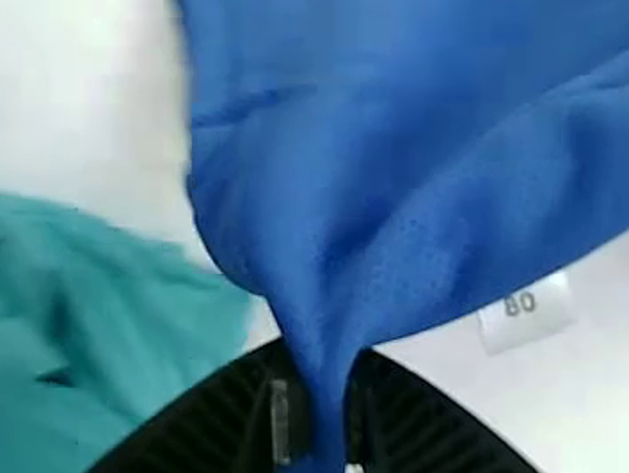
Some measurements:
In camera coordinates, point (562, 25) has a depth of 0.23 m.
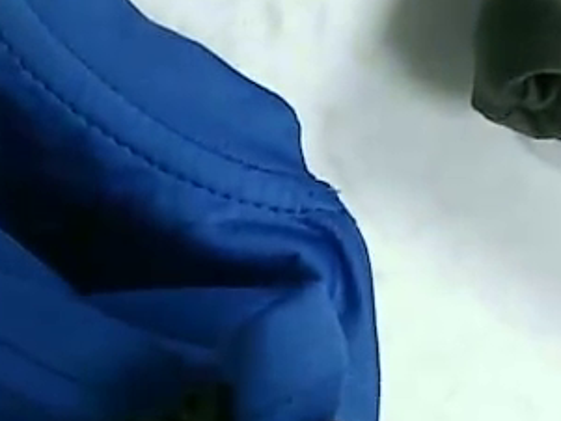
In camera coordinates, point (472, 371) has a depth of 0.20 m.
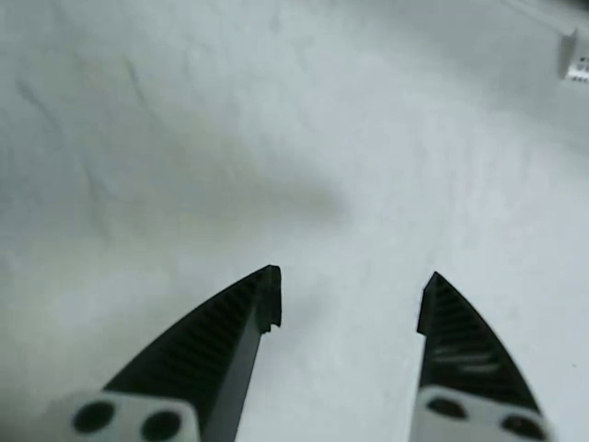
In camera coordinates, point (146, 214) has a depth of 0.15 m.
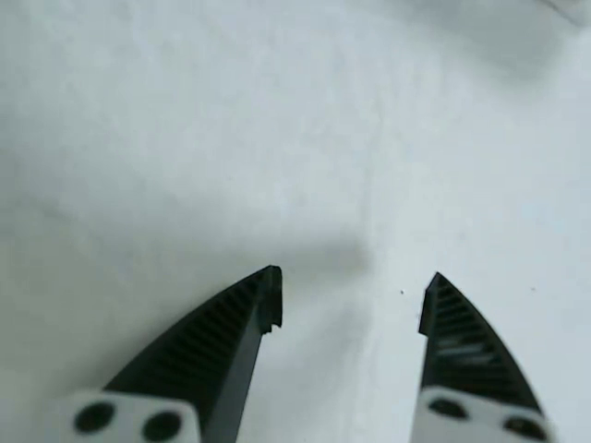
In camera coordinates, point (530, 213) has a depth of 0.16 m.
